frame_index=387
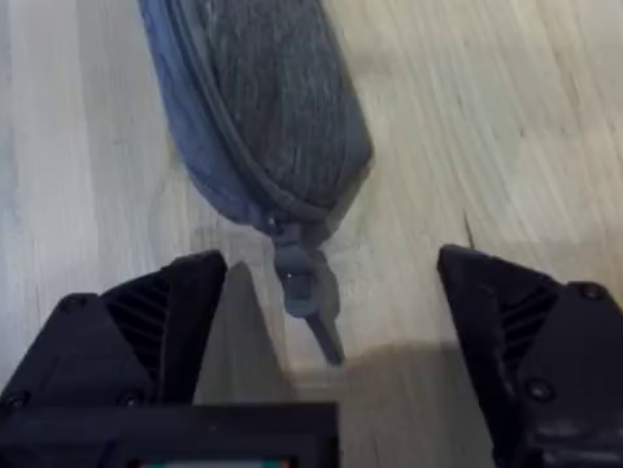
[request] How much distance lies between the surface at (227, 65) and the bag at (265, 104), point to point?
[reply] The distance from the surface at (227, 65) to the bag at (265, 104) is 0.7 inches.
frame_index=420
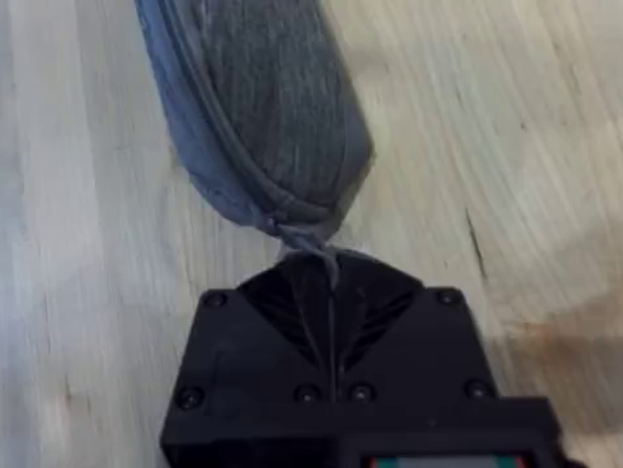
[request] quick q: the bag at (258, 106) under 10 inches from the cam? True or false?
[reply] true
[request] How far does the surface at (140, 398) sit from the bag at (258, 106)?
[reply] The bag at (258, 106) and the surface at (140, 398) are 6.0 inches apart.
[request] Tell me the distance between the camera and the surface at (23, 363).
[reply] The surface at (23, 363) appears at a camera distance of 10.0 inches.
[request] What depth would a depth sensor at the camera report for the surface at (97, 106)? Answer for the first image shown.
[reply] The range from the camera to the surface at (97, 106) is 10.5 inches.
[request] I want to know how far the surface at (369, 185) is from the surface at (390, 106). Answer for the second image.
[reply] The real-world distance between the surface at (369, 185) and the surface at (390, 106) is approximately 1.6 inches.
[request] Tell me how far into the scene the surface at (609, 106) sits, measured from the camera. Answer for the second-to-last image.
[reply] The surface at (609, 106) lies at roughly 7.9 inches from the camera.
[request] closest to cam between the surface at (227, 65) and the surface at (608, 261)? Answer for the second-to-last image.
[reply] Comparing how far the surface at (227, 65) and the surface at (608, 261) are from the camera, the nearer is the surface at (227, 65).
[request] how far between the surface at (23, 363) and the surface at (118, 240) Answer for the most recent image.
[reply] A string stretched from the surface at (23, 363) to the surface at (118, 240) would measure 3.2 inches.
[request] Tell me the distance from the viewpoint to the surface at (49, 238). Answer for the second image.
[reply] Measured from the camera, the surface at (49, 238) is 10.3 inches away.
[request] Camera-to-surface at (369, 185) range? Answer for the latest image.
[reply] Seen from the camera, the surface at (369, 185) lies at a depth of 8.6 inches.
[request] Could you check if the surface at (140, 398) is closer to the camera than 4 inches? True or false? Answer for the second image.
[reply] false
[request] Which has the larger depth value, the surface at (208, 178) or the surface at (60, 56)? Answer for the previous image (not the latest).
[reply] Depth comparison of the surface at (208, 178) and the surface at (60, 56): the farther is the surface at (60, 56).
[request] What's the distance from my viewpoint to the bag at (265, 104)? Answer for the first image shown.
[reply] The bag at (265, 104) is at a depth of 6.6 inches.
